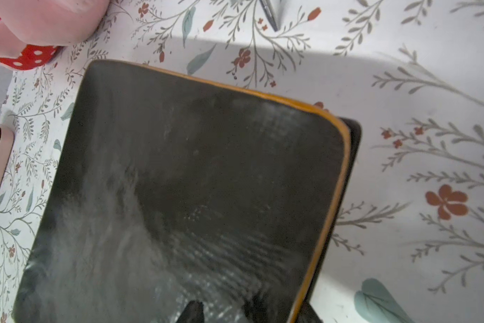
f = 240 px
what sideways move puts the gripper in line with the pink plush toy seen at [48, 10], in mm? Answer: Maybe 183 millimetres to the left.
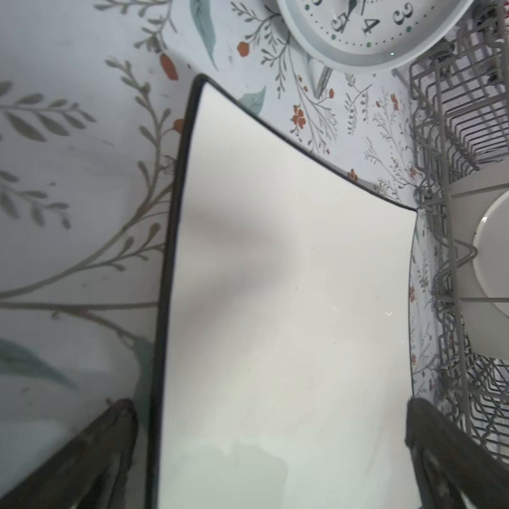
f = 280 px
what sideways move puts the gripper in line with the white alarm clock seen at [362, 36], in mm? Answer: Maybe 52 millimetres to the right.
